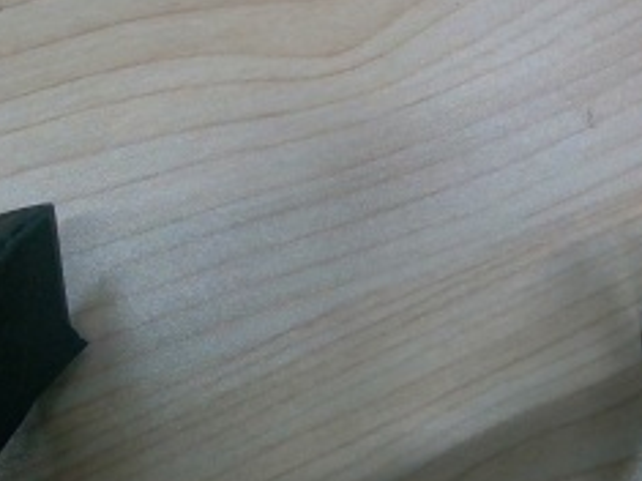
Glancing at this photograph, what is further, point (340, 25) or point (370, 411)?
point (340, 25)

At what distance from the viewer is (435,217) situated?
0.106 metres

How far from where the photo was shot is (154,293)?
0.324 ft

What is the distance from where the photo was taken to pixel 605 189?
0.359ft

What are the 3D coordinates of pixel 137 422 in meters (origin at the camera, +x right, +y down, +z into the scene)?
(-0.028, 0.028, 0.091)

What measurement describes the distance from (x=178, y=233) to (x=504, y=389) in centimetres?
5.9

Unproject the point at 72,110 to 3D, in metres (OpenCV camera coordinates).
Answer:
(-0.048, -0.025, 0.111)

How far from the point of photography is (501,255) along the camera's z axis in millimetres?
104

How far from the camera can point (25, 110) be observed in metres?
0.111

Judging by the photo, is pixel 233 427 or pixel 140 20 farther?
pixel 140 20

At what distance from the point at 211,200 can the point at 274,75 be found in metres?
0.030

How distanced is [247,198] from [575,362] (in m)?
0.061

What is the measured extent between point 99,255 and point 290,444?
45 mm

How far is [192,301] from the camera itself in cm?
9.9

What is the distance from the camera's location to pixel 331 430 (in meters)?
0.092

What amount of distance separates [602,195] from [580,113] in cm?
1.8

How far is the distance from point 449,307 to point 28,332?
64 mm

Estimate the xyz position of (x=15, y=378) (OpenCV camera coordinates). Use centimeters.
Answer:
(-3.7, 1.7, 7.2)

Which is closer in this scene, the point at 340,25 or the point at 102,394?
the point at 102,394

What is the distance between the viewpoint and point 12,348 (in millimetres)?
71

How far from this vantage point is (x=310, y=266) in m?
0.102
